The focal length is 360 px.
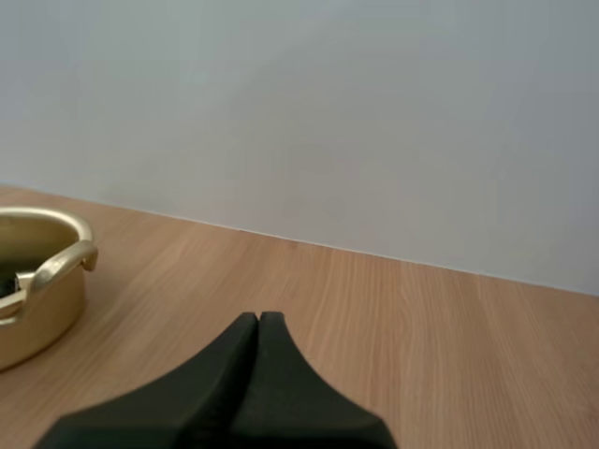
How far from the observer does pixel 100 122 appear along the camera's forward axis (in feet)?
1.462

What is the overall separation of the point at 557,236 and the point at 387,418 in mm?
276

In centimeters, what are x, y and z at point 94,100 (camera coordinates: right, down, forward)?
(-25.0, -15.4, 43.3)

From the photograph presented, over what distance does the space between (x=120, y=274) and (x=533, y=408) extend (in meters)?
0.388

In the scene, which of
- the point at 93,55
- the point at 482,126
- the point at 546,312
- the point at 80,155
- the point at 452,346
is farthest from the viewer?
the point at 80,155

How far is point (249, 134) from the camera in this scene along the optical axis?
40.8cm

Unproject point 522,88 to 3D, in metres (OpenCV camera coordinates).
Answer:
(0.200, -0.127, 0.325)

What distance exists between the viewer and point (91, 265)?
0.273 m

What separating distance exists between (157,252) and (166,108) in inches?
6.55

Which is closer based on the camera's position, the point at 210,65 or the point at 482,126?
the point at 482,126

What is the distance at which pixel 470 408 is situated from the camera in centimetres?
26.7

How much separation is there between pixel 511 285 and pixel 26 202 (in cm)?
63.0

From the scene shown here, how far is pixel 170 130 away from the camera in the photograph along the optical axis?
1.405 ft

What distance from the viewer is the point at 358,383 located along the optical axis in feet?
0.914

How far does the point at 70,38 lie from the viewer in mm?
402

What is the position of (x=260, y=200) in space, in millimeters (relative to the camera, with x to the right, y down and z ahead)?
(-50, -34, 445)

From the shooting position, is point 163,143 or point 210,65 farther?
point 163,143

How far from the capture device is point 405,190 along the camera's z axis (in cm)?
39.6

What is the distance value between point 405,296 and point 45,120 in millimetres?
495

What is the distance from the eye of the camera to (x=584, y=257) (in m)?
0.385

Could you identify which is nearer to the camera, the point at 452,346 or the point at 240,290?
the point at 452,346

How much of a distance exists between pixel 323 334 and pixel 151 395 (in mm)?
275

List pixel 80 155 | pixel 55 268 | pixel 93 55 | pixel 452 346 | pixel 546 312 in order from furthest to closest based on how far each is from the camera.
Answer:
pixel 80 155
pixel 93 55
pixel 546 312
pixel 452 346
pixel 55 268
